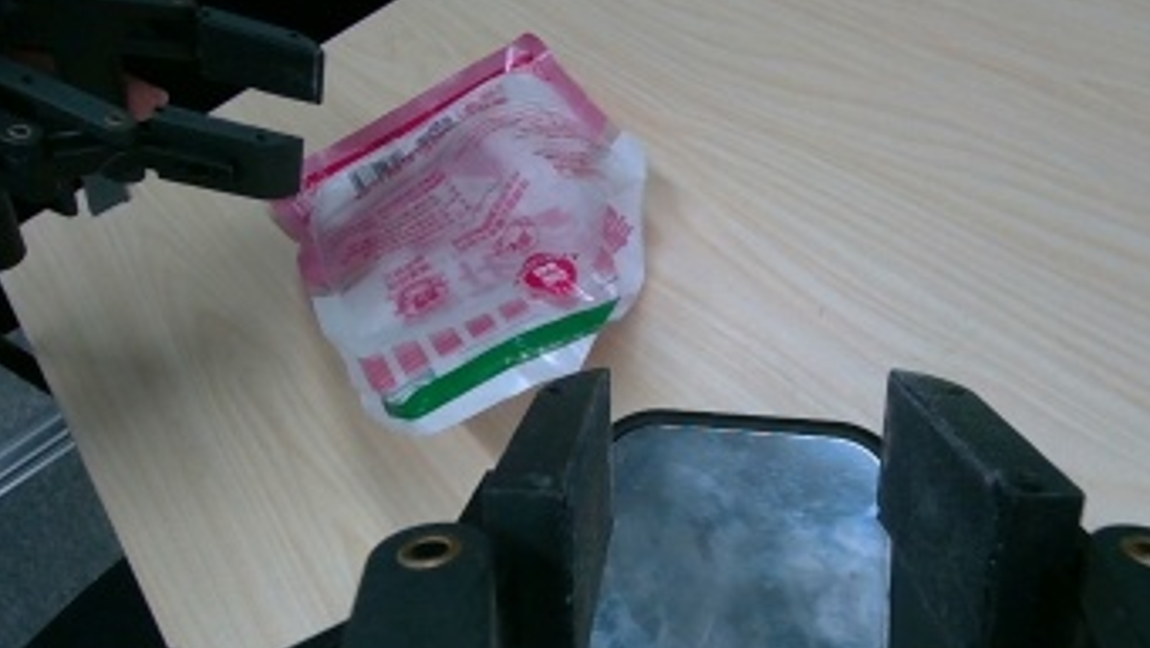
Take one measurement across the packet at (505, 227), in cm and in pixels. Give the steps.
True size ≈ 14.8 cm
Opposite edges: (325, 329), (643, 150)
Size in the image = √((643 - 325)² + (329 - 150)²) = 365 px
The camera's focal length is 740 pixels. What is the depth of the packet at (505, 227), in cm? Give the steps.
Depth = focal length · true size / size in the image = 740 · 14.8 / 365 = 30.0 cm
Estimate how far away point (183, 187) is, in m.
0.396
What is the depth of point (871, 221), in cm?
30.8
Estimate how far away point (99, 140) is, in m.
0.209
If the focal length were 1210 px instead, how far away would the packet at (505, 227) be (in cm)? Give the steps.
Depth = focal length · true size / size in the image = 1210 · 14.8 / 365 = 49.1 cm
